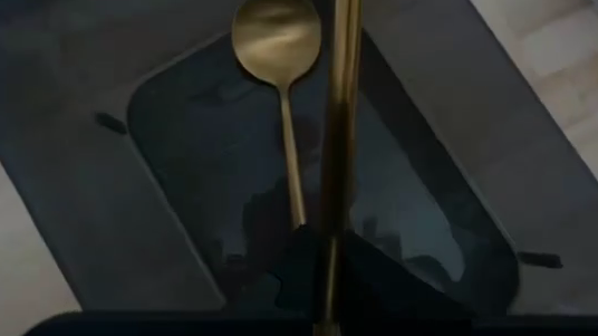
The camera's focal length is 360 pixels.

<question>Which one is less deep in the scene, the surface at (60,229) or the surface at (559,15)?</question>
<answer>The surface at (60,229)</answer>
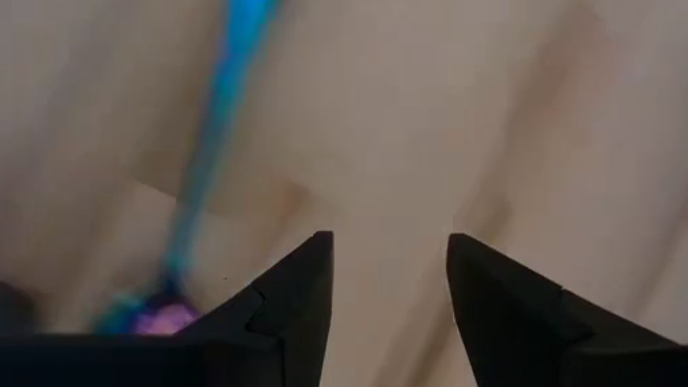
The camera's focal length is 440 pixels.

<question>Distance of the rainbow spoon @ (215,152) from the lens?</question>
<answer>7 inches</answer>
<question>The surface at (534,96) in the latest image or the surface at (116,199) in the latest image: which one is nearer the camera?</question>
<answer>The surface at (116,199) in the latest image</answer>
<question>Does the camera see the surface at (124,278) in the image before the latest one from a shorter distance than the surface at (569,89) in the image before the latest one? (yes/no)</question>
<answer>Yes</answer>
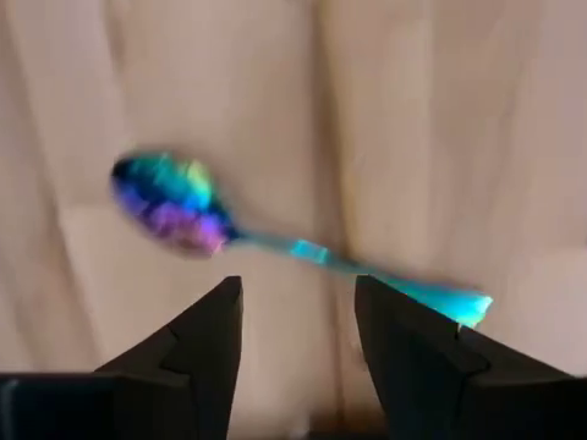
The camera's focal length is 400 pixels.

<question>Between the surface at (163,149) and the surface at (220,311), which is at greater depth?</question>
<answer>The surface at (163,149)</answer>
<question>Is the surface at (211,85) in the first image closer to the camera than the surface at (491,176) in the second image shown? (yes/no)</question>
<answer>Yes</answer>
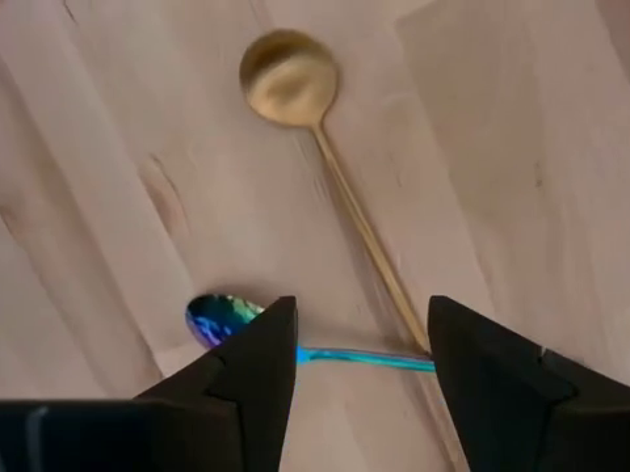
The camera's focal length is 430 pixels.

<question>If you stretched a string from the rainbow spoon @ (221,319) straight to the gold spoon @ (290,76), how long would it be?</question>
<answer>5 inches</answer>
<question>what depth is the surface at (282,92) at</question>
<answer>7 inches</answer>
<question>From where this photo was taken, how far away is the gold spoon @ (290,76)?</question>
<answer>7 inches</answer>
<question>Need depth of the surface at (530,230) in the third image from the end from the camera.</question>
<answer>9 inches</answer>
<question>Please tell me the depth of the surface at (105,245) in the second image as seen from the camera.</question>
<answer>6 inches</answer>
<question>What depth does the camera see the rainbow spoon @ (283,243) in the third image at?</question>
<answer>8 inches</answer>
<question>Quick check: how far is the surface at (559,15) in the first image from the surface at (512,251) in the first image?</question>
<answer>5 inches</answer>
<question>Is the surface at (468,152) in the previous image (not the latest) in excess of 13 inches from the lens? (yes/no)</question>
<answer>No</answer>
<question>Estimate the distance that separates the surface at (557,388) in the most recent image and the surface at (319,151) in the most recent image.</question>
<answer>6 inches</answer>
